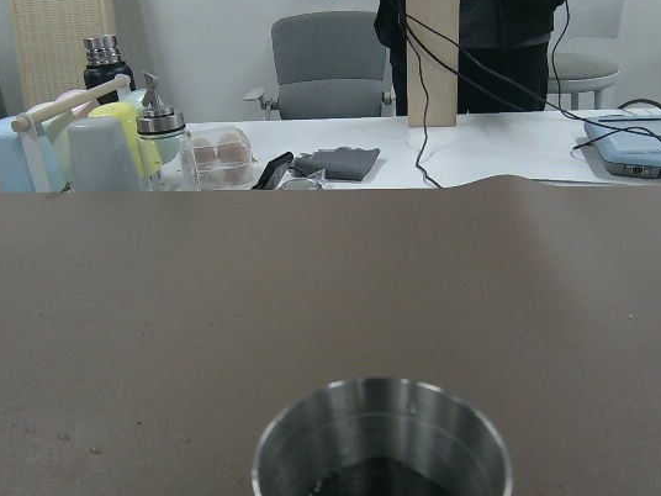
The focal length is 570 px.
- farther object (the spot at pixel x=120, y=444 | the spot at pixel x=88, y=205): the spot at pixel x=88, y=205
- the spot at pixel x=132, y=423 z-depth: 28.7 centimetres
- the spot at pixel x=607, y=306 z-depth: 34.8 centimetres
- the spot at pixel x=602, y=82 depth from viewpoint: 165.7 centimetres
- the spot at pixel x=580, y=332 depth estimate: 32.8 centimetres
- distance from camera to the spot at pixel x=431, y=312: 35.7 centimetres
